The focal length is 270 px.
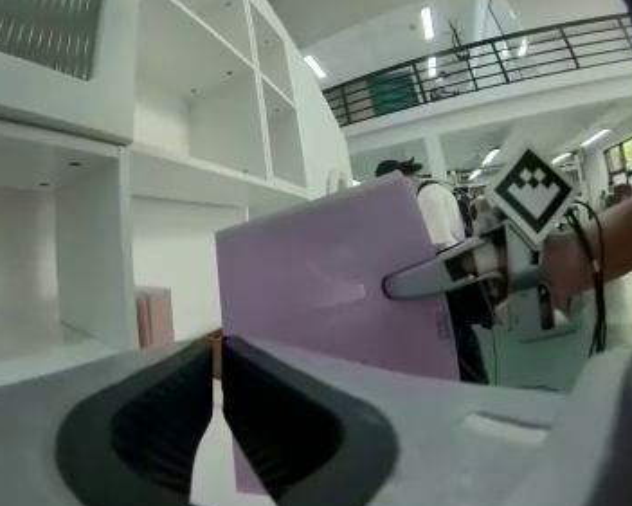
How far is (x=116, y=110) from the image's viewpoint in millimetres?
217

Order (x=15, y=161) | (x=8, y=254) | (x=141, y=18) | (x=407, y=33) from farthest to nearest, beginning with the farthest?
1. (x=407, y=33)
2. (x=141, y=18)
3. (x=8, y=254)
4. (x=15, y=161)

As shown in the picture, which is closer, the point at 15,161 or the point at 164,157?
the point at 15,161

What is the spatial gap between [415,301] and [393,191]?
0.111 metres

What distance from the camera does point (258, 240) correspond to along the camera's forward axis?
0.320m

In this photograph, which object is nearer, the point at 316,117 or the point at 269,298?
the point at 269,298

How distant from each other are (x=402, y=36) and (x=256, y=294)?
18.929 ft

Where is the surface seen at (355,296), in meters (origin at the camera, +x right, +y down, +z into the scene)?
(0.041, 0.044, 0.293)

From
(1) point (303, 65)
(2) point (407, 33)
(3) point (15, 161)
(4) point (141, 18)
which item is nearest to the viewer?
(3) point (15, 161)

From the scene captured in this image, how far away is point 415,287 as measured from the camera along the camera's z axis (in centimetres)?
26.1

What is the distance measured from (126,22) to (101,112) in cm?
15.4

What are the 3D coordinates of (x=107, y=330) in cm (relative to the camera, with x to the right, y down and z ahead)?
(-24.2, 10.6, 26.3)

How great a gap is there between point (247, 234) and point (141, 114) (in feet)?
1.595

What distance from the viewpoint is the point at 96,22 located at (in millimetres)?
175

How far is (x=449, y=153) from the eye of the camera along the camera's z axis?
4.557 m

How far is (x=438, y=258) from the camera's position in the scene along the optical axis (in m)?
0.252

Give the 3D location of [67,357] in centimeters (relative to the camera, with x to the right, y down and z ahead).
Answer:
(-25.8, 13.1, 21.2)

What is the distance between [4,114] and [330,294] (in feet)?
1.198

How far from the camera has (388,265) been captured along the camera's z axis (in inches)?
11.32

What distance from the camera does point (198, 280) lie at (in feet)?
2.424

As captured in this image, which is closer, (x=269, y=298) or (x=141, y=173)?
(x=269, y=298)

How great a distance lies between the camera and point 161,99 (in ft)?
1.843

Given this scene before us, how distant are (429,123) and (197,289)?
4.441 metres
